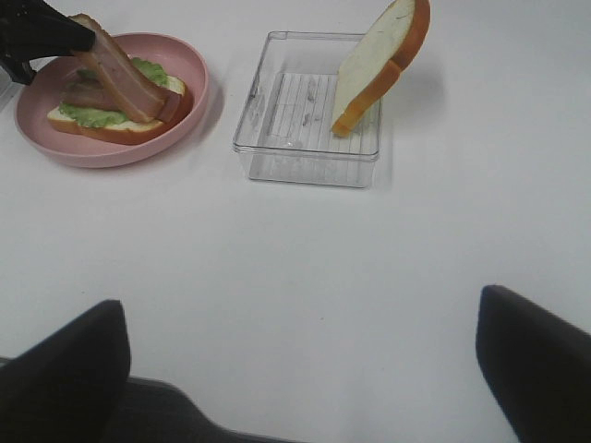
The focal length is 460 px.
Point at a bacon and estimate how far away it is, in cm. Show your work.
Location: (138, 97)
Edges: (100, 81), (125, 54)
Size in the image = sqrt((125 - 100)^2 + (81 - 54)^2) = 37 px
True size: about 3.6 cm
Distance = focal length * true size / size in the image = 460 * 3.6 / 37 = 44.8 cm
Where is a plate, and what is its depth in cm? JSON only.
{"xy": [181, 62], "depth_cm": 54.7}
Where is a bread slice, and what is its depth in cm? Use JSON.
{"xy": [386, 50], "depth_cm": 41.8}
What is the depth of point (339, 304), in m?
0.36
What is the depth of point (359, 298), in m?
0.36
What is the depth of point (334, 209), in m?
0.42
